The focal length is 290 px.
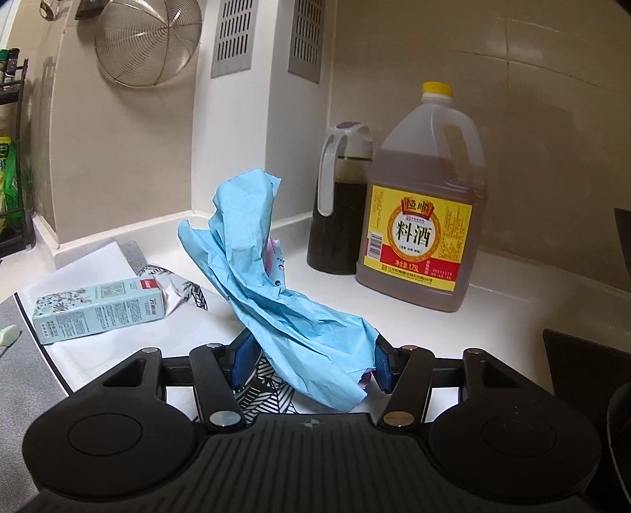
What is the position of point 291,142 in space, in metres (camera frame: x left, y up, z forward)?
(0.030, 0.164, 0.378)

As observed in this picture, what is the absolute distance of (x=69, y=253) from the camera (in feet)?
0.88

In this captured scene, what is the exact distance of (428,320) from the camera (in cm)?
30.1

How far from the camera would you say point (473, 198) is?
0.27 meters

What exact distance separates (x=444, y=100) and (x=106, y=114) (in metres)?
0.41

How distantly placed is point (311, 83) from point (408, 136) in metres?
0.18

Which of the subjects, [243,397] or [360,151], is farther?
[360,151]

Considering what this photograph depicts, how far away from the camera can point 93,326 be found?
7.98 inches

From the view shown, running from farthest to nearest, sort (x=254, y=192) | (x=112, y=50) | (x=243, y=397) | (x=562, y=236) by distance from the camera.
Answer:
(x=562, y=236) > (x=112, y=50) > (x=243, y=397) > (x=254, y=192)

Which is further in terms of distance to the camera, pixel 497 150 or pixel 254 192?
pixel 497 150

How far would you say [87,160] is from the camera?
0.27 meters

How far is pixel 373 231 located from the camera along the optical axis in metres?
0.34

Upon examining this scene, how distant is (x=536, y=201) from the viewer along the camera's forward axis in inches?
12.16

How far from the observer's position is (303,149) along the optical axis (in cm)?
40.6

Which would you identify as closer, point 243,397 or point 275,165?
point 243,397

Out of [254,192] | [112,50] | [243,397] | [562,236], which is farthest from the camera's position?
[562,236]

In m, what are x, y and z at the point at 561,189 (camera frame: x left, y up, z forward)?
(-0.337, 0.100, 0.284)

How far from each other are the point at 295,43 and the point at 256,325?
0.38 meters

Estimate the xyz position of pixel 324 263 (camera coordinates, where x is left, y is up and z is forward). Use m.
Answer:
(-0.016, -0.001, 0.398)

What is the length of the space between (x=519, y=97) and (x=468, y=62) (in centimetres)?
8.6

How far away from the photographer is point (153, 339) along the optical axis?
0.712 ft

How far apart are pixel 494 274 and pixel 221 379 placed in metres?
0.40

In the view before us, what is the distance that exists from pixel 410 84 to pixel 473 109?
9.8 cm
